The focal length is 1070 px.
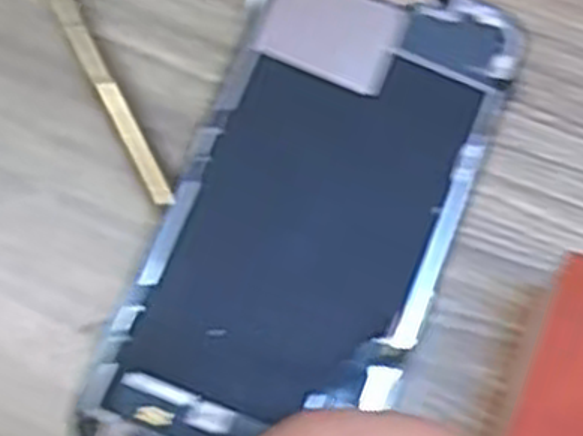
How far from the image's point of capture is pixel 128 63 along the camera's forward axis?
11.16 inches

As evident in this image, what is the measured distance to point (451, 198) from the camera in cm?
26.9

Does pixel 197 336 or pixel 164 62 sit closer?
pixel 197 336

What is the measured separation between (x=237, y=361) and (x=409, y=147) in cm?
6.9

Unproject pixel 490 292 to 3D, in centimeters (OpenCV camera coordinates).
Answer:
(4.9, 1.9, 26.4)

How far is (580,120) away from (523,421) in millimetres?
89

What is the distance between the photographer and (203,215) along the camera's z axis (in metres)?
0.265

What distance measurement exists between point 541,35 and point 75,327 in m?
0.142

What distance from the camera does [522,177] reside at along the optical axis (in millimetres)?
270

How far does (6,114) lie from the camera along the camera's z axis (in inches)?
11.31

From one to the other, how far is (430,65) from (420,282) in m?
0.057

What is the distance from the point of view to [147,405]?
0.255 metres

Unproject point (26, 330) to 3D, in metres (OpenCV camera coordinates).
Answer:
(-0.065, 0.027, 0.269)

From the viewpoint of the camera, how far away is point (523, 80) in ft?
0.904

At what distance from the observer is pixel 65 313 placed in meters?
0.271

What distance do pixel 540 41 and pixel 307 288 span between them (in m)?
0.090

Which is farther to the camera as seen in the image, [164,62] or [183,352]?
[164,62]

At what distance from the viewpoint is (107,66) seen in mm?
280

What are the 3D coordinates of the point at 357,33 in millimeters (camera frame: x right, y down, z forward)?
(17, -48, 275)

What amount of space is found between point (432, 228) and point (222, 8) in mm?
84
